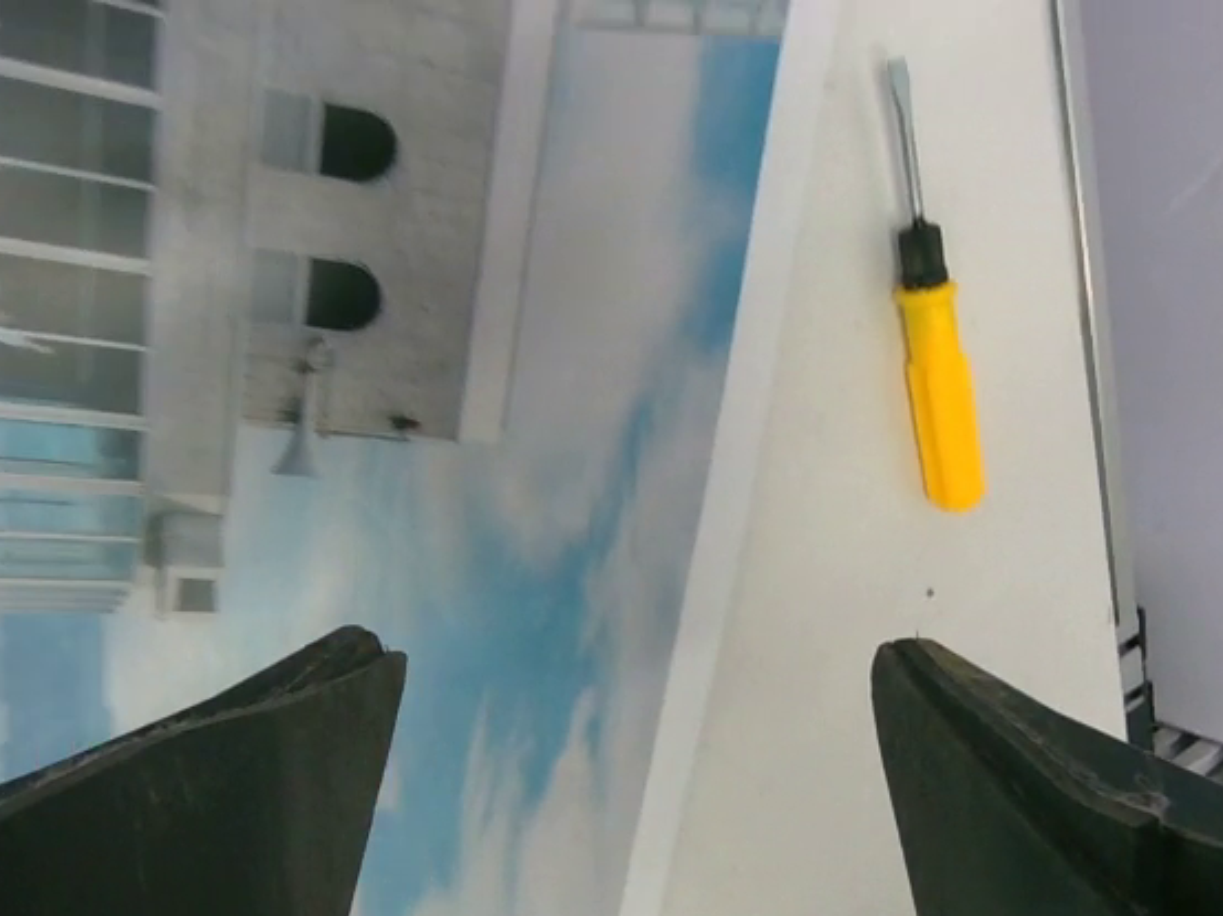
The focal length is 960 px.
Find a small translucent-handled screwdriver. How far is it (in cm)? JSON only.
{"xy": [928, 292], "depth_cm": 30.4}
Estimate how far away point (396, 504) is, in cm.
25.9
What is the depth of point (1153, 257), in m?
0.367
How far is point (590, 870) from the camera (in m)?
0.323
